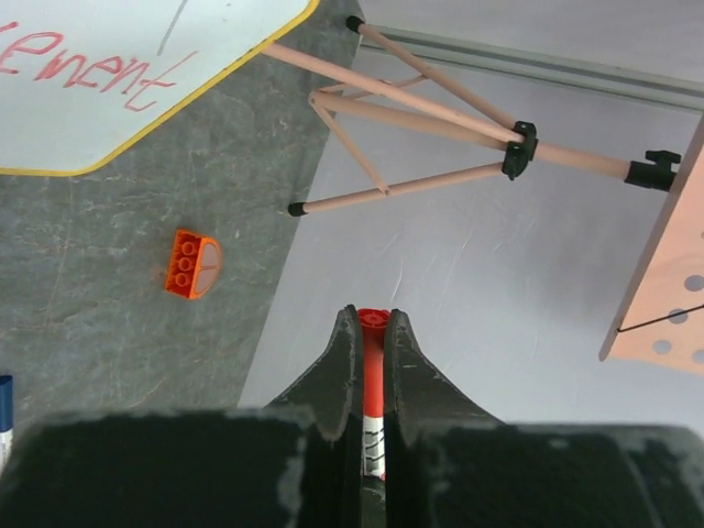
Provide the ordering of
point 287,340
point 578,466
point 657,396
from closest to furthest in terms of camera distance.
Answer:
point 578,466
point 657,396
point 287,340

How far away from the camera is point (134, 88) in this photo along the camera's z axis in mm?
247

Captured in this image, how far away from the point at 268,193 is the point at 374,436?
0.52 m

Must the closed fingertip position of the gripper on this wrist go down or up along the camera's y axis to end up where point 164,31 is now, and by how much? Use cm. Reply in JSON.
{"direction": "up", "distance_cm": 12.2}

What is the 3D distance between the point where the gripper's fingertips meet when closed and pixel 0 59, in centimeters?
18.2

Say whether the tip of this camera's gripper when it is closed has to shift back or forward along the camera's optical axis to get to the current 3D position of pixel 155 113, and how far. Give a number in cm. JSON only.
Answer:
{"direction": "forward", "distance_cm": 12.7}

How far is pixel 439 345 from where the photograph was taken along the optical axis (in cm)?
68.0

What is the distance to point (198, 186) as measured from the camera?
0.48 m

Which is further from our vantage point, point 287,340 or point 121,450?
point 287,340

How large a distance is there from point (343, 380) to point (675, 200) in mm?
447

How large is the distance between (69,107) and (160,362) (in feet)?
1.09

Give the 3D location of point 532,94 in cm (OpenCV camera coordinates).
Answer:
(26.8, -25.1, 68.6)

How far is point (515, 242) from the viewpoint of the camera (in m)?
0.67

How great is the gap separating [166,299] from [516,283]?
45.1cm

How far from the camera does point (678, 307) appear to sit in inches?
17.95

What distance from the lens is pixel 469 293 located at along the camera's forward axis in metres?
0.68

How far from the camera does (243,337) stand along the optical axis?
664 millimetres

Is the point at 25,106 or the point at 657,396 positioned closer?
the point at 25,106

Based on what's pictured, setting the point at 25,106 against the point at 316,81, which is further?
the point at 316,81

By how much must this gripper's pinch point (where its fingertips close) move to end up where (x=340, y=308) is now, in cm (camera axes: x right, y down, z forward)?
(-2.4, 4.9, 57.7)

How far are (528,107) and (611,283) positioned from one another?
0.28m

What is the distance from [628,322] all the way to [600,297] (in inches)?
6.11

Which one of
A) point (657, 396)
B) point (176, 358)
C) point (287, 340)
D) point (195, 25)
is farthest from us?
point (287, 340)

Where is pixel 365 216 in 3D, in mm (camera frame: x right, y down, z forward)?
(23, -74, 736)

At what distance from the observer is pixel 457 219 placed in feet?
2.28

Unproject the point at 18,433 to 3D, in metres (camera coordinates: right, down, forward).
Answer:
(-0.256, 0.131, 0.380)

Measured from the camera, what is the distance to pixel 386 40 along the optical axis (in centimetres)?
68.4
